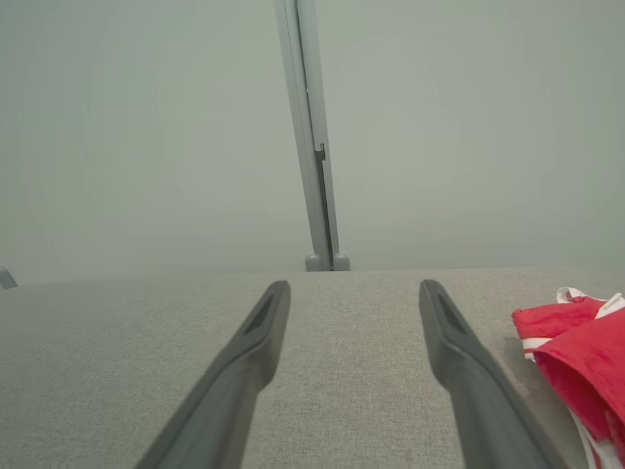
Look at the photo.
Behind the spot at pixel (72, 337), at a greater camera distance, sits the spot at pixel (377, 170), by 312 mm.
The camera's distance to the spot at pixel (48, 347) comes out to 386 mm.
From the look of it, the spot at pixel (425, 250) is 762 mm from the camera.
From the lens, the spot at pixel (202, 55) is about 694 mm away.
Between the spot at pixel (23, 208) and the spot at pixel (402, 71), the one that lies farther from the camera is the spot at pixel (23, 208).
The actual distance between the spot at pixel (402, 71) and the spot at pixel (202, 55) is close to 400 mm.
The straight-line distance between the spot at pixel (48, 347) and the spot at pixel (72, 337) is 24 mm.
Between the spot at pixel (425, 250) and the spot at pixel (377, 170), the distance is 227 mm.
